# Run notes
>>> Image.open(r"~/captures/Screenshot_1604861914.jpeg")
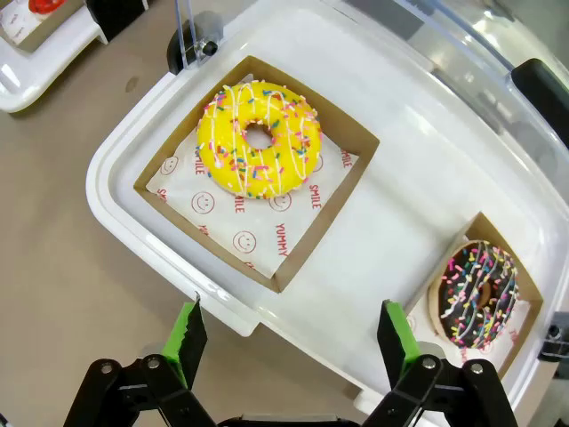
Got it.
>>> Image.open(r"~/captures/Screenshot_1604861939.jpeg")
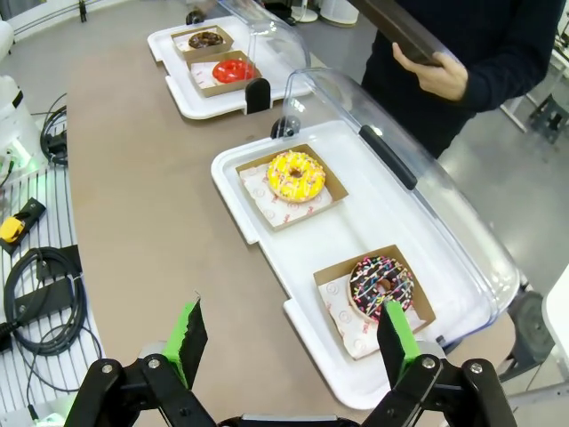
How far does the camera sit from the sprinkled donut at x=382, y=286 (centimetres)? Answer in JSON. {"result_cm": 42.2}
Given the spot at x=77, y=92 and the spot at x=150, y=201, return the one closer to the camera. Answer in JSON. {"result": "spot at x=150, y=201"}
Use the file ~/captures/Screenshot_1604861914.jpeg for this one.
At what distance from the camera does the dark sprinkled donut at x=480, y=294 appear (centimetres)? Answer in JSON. {"result_cm": 22.8}
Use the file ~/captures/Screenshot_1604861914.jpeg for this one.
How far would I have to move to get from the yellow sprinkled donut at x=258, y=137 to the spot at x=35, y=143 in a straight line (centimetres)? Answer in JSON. {"result_cm": 21.9}
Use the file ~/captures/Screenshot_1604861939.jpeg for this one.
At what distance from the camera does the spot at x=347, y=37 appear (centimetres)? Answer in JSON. {"result_cm": 279.6}
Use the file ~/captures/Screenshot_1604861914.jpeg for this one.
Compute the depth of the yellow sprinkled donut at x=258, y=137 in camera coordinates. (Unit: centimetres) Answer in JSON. {"result_cm": 25.6}
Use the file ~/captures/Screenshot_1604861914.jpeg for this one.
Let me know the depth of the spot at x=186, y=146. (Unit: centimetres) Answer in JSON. {"result_cm": 24.4}
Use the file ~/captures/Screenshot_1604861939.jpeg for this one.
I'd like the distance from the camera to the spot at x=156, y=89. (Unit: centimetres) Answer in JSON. {"result_cm": 66.3}
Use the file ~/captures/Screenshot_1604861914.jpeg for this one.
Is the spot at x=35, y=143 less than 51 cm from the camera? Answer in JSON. {"result": true}
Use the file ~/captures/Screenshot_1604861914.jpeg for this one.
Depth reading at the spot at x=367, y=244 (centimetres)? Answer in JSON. {"result_cm": 25.6}
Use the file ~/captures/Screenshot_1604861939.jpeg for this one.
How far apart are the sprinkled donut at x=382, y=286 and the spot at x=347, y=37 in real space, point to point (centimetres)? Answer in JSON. {"result_cm": 307.9}
